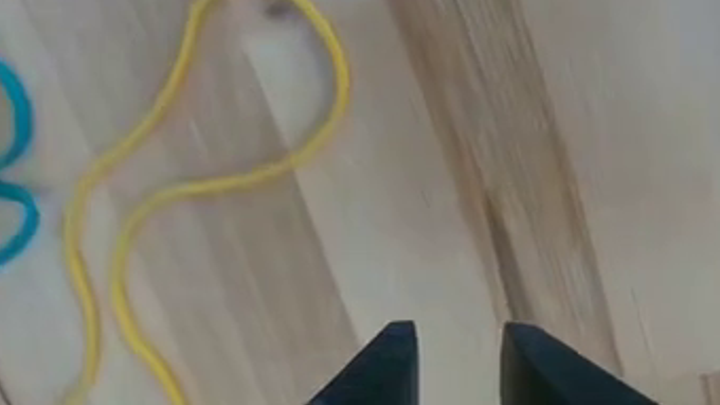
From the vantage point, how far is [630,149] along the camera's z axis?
146mm

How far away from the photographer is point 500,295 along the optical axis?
6.18 inches

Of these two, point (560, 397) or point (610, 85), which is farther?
point (610, 85)

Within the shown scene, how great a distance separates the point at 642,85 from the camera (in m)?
0.143

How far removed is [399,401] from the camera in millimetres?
76

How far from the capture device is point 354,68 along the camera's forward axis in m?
0.150

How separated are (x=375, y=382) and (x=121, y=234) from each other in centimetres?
10.4

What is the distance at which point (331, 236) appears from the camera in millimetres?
160

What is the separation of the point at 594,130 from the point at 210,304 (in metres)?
0.097

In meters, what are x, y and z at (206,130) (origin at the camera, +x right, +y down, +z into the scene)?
(-0.034, -0.016, 0.158)

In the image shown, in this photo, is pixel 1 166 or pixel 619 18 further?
pixel 1 166

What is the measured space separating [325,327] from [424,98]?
59mm

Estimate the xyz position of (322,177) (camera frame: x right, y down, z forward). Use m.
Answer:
(-0.008, -0.006, 0.157)

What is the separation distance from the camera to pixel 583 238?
5.96 inches

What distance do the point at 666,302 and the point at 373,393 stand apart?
101mm

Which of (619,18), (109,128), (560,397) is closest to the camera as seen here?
(560,397)

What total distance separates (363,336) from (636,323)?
0.064m

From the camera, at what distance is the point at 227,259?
0.164m

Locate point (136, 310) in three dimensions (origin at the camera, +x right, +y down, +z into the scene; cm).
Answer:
(-5.4, 2.6, 17.1)

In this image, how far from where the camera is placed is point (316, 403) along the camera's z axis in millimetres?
76

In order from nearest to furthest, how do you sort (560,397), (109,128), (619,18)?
(560,397)
(619,18)
(109,128)

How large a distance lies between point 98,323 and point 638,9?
0.470 ft
